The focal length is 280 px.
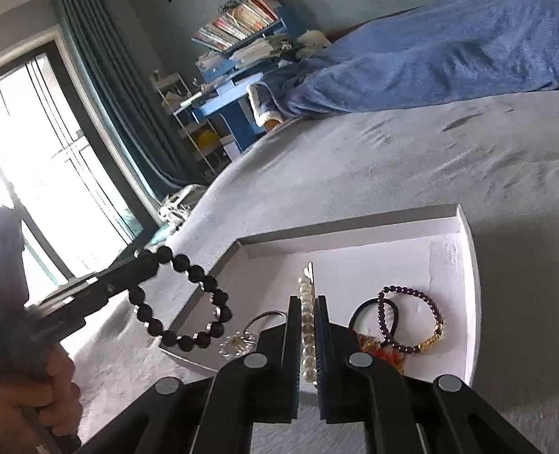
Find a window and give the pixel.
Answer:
(32,166)

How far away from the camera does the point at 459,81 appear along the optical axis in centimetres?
62.7

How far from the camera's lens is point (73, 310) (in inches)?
5.02

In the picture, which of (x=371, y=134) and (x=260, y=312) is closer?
(x=260, y=312)

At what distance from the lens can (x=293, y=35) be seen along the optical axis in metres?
1.401

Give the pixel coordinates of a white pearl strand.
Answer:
[307, 326]

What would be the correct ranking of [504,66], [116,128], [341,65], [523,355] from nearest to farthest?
1. [523,355]
2. [504,66]
3. [341,65]
4. [116,128]

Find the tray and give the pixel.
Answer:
(469, 285)

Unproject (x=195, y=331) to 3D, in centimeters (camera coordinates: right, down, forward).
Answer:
(-10.2, 12.2, 31.1)

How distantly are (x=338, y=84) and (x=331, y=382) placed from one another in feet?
3.311

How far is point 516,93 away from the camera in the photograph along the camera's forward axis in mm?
492

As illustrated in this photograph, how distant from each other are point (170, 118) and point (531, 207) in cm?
230.3

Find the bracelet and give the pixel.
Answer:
(188,299)

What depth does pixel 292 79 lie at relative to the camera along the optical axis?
106.1cm

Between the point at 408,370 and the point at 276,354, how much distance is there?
13.8cm

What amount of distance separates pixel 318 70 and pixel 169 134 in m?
1.459

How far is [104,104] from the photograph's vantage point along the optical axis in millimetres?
1600

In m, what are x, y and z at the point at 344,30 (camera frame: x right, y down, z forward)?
(0.356, -1.183, 1.357)

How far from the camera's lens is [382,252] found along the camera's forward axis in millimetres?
281

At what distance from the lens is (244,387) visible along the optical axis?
6.8 centimetres

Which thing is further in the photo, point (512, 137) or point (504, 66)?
point (504, 66)
